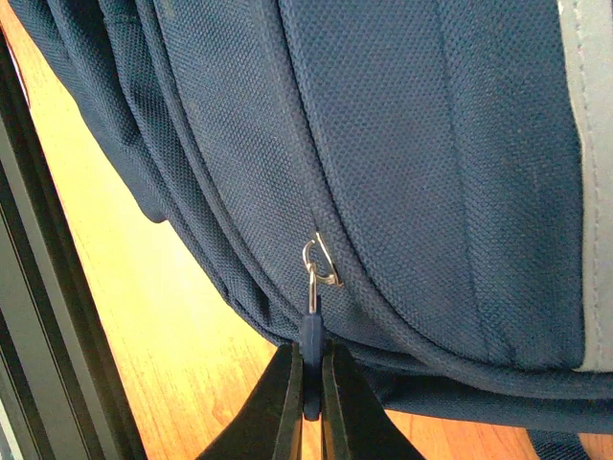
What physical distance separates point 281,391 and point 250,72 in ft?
0.211

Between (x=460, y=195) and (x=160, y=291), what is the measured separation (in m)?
0.164

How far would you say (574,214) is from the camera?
75 mm

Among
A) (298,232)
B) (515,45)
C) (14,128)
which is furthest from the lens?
(14,128)

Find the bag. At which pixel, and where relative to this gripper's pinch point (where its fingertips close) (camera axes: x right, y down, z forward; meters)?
(412, 144), offset (0.020, -0.051, -0.022)

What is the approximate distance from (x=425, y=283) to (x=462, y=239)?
12 mm

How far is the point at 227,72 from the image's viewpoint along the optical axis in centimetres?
8.4

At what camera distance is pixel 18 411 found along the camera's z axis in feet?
0.693

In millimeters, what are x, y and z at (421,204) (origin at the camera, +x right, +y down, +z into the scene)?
(23, -5, 77)

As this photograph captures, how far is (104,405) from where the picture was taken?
0.679 feet

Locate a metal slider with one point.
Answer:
(321,261)

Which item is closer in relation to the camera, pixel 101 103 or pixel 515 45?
pixel 515 45

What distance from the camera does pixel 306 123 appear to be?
0.240 ft

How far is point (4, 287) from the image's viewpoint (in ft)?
0.659

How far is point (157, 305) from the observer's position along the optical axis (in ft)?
0.641

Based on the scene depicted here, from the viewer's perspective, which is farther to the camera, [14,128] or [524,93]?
[14,128]

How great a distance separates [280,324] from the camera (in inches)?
4.96

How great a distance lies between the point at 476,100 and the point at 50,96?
0.200m

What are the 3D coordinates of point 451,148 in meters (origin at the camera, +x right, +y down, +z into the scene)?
(0.029, -0.016, 0.074)
